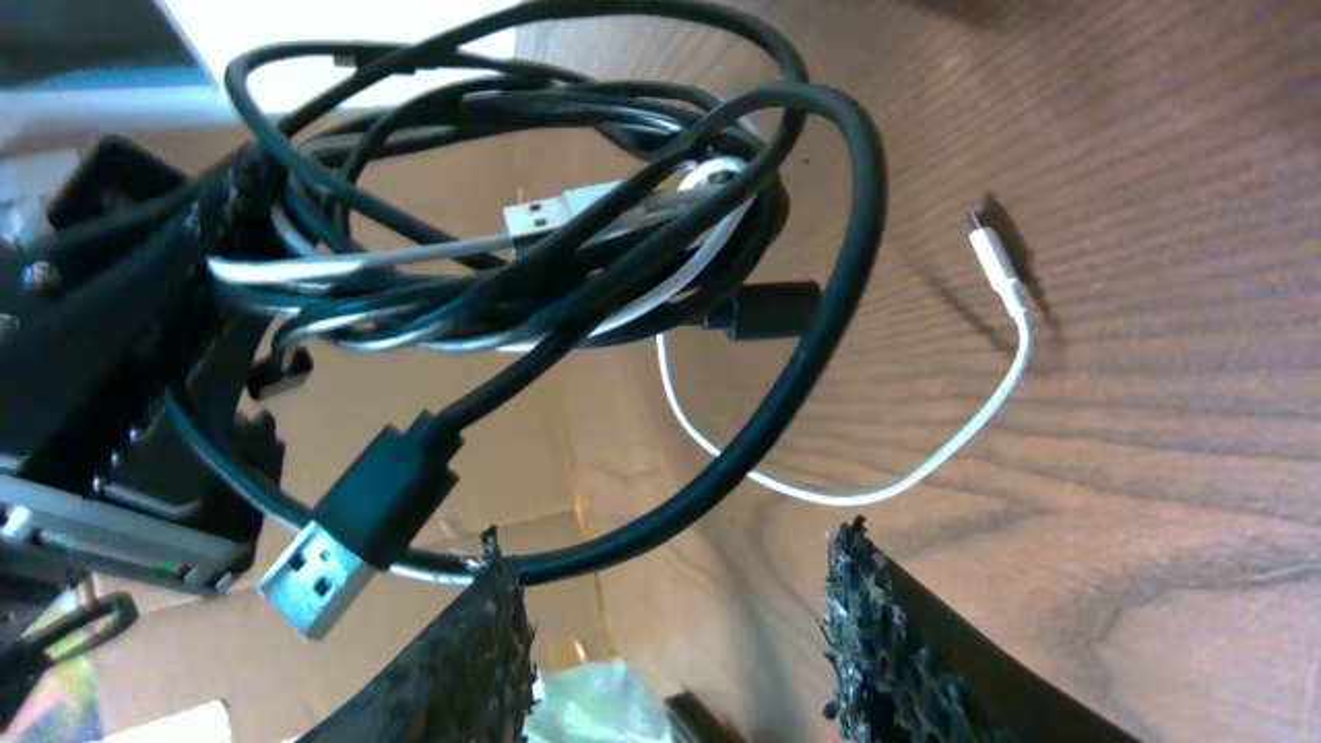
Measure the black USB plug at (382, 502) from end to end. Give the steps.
Real span ≈ 3.4 cm
Edges: (282, 615), (448, 429)
Apparent span = √((448 - 282)² + (615 - 429)²) = 249 px
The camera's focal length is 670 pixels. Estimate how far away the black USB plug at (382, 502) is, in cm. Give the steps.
Depth = focal length · real span / apparent span = 670 · 3.4 / 249 = 9.1 cm
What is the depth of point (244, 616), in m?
0.801
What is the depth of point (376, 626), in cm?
83.8
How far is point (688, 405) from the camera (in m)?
0.443
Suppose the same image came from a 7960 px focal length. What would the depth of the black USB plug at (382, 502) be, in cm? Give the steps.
Depth = focal length · real span / apparent span = 7960 · 3.4 / 249 = 108.7 cm
